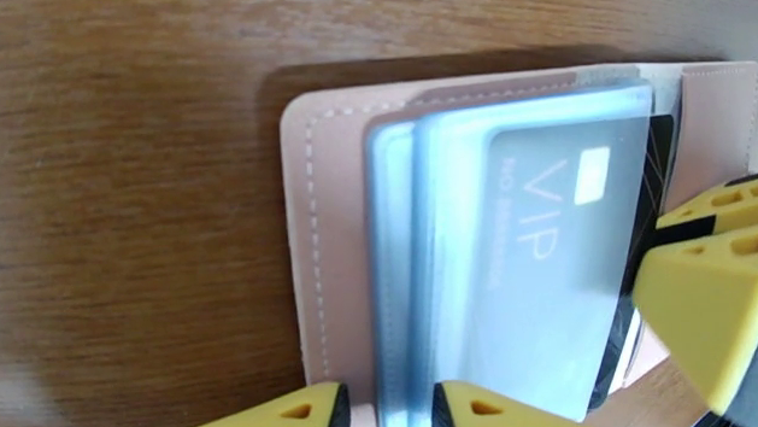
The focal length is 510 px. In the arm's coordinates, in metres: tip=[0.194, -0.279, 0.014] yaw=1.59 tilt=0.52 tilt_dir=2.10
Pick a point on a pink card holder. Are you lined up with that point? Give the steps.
Pink card holder: at (324, 124)
Spot straight below the gripper: (409, 392)
Gap right in the picture: about -0.014 m
Gap up in the picture: about 0.053 m
Picture right, in the arm's axes = (cos(yaw), sin(yaw)) = (cos(1.59), sin(1.59)) = (-0.019, 1.000)
Picture up, in the arm's axes = (-sin(yaw), cos(yaw)) = (-1.000, -0.019)
Move = gap right * picture right + gap up * picture up = -0.014 * (-0.019, 1.000) + 0.053 * (-1.000, -0.019) = (-0.053, -0.015) m
Target = tip + move = (0.194, -0.279) + (-0.053, -0.015) = (0.141, -0.294) m
Length of the move = sqrt((-0.053)^2 + (-0.015)^2) = 0.055 m
Lined up (within 0.02 m)? 0.055 >= 0.02, so no
